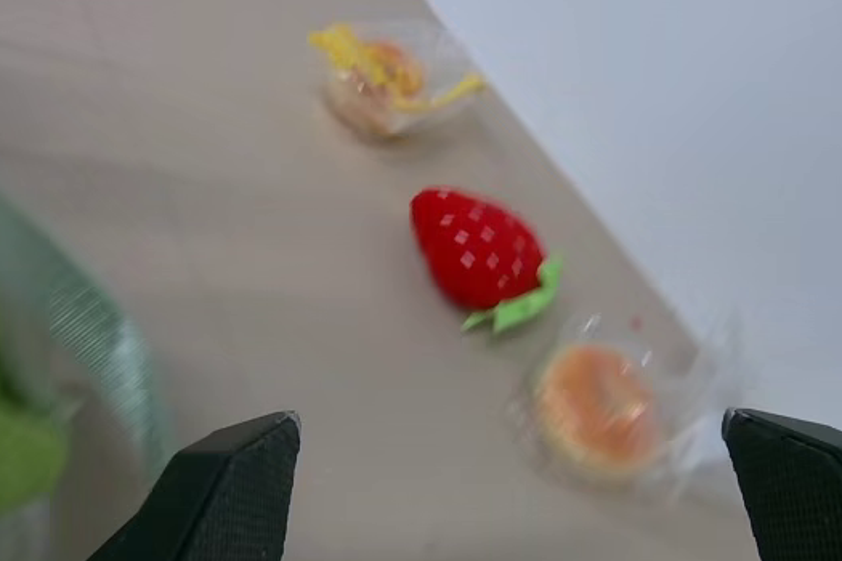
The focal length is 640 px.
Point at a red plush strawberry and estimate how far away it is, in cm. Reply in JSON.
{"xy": [489, 266], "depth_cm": 40.8}
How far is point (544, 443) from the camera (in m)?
0.382
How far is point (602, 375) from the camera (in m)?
0.384
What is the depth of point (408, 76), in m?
0.499
